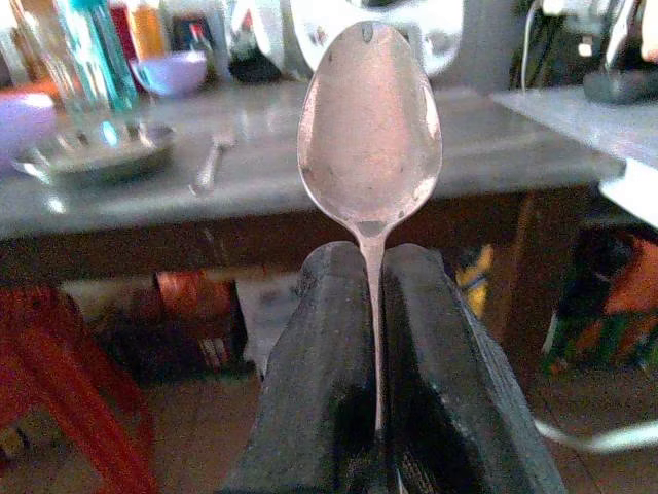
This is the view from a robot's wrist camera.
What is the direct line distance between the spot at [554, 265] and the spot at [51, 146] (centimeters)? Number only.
52.2
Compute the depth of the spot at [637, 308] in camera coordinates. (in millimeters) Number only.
835
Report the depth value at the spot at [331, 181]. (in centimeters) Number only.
11.9
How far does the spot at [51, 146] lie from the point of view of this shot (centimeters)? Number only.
42.5
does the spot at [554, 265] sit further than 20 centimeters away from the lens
Yes.
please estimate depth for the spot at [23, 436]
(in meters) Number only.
0.921
